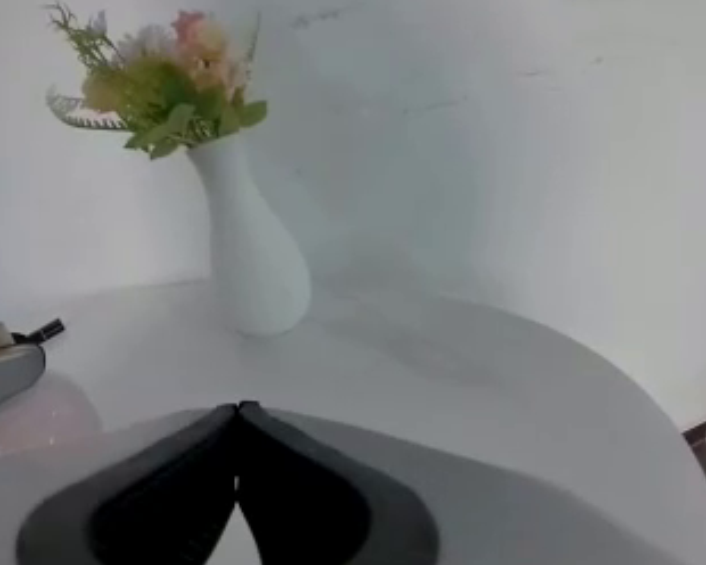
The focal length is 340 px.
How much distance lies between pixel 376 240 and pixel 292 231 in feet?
0.392

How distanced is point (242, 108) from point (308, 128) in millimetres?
178

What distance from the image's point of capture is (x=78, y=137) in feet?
1.288

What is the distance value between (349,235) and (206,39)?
323mm

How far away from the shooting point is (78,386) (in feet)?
0.980

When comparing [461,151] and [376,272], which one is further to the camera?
[376,272]

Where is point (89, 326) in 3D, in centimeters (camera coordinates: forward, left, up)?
(42.0, 38.7, -8.1)

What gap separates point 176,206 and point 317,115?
0.249 m

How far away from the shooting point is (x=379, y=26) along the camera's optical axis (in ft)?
1.182

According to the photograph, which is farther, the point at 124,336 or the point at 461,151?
the point at 461,151

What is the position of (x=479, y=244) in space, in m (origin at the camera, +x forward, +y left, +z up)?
(0.498, -0.179, 0.050)

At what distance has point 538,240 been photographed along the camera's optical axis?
498 millimetres

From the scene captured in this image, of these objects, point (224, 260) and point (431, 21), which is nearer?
point (224, 260)

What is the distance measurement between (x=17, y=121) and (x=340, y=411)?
676 mm

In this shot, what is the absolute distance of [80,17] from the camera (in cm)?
30.4

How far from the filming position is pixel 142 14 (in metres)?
0.320

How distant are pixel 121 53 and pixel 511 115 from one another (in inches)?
17.47

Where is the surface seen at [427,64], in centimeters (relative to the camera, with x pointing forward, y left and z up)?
(38.5, -10.4, 25.9)

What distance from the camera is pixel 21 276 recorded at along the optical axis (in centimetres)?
51.2

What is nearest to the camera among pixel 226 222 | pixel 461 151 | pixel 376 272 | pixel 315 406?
pixel 315 406

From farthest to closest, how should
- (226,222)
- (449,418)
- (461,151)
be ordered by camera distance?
(461,151)
(226,222)
(449,418)

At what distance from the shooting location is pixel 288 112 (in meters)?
0.405

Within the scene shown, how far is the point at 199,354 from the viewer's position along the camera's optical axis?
33.4 centimetres
